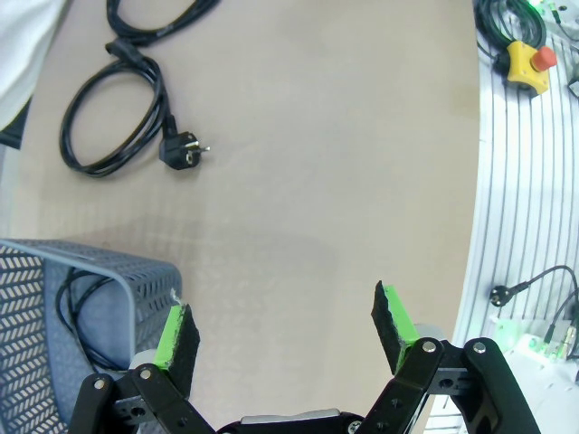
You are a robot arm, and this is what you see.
### Work out how far the yellow emergency-stop button @ (x=526, y=61) is from the camera's viewpoint. [mm] Reply in plain English.
Roughly 406 mm from the viewpoint.

### Which is at a greater distance from the camera, the spot at pixel (x=508, y=145) or the chunky plug @ (x=178, y=152)? Reply in plain English.
The spot at pixel (x=508, y=145).

### Estimate depth: the spot at pixel (x=391, y=42). [mm] Reply in plain English.
Depth: 329 mm.

### Which is the more distant of the spot at pixel (x=456, y=388) and the spot at pixel (x=431, y=285)? Reply in plain English.
The more distant is the spot at pixel (x=431, y=285).

### Which is the closer of the two, the spot at pixel (x=431, y=370) or the spot at pixel (x=133, y=227)? Reply in plain English.
the spot at pixel (x=431, y=370)

### What's the z-distance of the spot at pixel (x=90, y=212) from the camera, in mm? Reply in plain English.
Roughly 343 mm.

